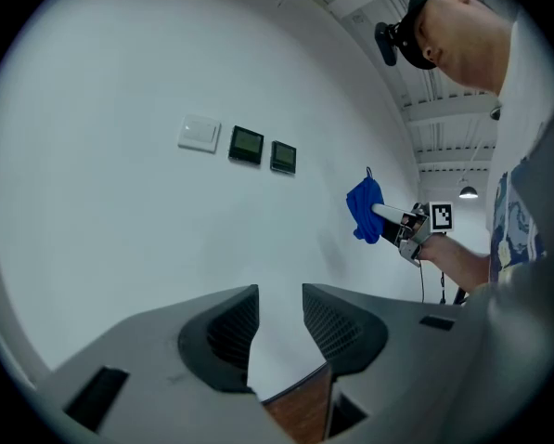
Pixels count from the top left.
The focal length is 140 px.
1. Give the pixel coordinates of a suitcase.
I don't see the suitcase anywhere in the frame.
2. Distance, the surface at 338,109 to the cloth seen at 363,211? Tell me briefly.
Going straight from the surface at 338,109 to the cloth seen at 363,211 covers 23.0 inches.
